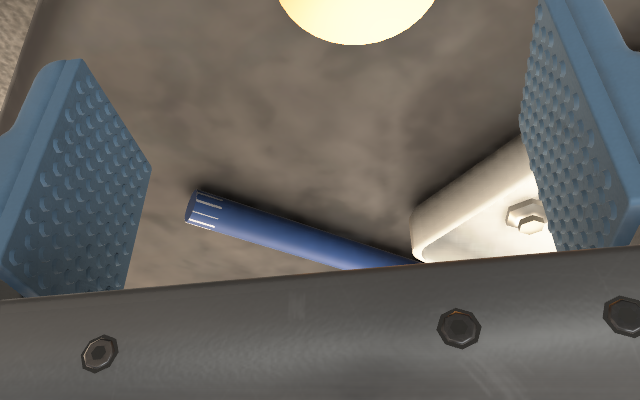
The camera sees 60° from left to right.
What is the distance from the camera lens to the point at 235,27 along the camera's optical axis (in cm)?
18.7

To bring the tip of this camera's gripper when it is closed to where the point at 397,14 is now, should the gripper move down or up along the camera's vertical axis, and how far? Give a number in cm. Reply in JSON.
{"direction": "up", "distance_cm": 3.4}

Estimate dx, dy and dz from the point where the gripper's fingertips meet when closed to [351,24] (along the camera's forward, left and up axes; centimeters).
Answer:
(5.1, -1.2, 3.2)

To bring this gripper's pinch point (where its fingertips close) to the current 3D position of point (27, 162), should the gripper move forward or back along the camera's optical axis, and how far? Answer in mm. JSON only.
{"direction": "back", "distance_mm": 26}

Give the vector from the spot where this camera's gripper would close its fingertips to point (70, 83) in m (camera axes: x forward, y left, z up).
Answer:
(-0.014, 0.050, -0.001)

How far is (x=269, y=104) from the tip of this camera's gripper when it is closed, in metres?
0.089

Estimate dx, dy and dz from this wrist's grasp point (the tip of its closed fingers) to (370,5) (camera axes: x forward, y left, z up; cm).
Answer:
(4.5, -1.7, 3.6)

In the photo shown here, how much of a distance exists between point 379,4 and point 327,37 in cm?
2.1

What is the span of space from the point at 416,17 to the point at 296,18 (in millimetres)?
39

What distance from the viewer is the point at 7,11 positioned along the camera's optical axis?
107.5cm

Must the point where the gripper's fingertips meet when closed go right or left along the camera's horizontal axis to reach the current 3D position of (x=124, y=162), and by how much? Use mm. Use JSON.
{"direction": "left", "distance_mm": 46}

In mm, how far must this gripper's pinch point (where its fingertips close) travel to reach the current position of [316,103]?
86

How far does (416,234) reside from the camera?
0.839 feet

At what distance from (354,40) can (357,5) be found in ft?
0.048

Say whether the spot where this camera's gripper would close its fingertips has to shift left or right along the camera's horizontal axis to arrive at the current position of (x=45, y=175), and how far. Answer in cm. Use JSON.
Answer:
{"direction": "left", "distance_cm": 4.9}

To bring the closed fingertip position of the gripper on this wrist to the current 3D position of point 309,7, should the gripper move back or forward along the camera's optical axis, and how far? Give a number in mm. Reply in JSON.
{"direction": "forward", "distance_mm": 46}

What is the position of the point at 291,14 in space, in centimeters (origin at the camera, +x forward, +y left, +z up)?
(17.8, 0.9, 5.9)

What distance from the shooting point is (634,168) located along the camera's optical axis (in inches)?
3.13

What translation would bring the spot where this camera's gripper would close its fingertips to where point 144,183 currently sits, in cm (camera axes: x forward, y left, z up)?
(1.5, 4.4, -2.1)

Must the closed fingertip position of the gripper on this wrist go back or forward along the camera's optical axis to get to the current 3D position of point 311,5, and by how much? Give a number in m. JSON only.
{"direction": "forward", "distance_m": 0.046}
